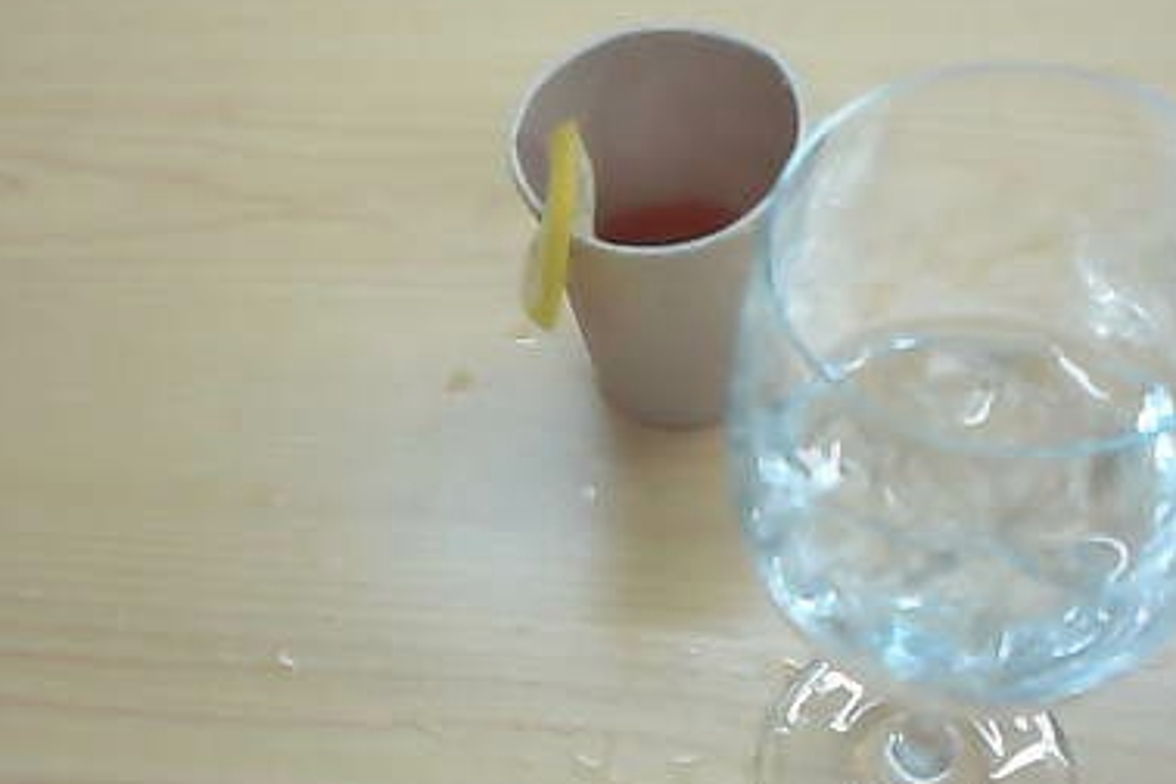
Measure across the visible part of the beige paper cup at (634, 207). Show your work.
True size ≈ 9.0 cm
Edge pixels: (593, 359), (683, 29)
Apparent size = √((683 − 593)² + (359 − 29)²) = 342 px
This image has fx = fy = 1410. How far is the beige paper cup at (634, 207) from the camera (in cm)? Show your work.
Depth = focal length × true size / apparent size = 1410 × 9.0 / 342 = 37.1 cm
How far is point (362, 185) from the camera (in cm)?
47.4
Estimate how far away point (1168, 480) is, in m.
0.195
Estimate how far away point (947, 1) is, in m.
0.492
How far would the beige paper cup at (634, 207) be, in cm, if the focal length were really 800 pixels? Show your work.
Depth = focal length × true size / apparent size = 800 × 9.0 / 342 = 21.1 cm
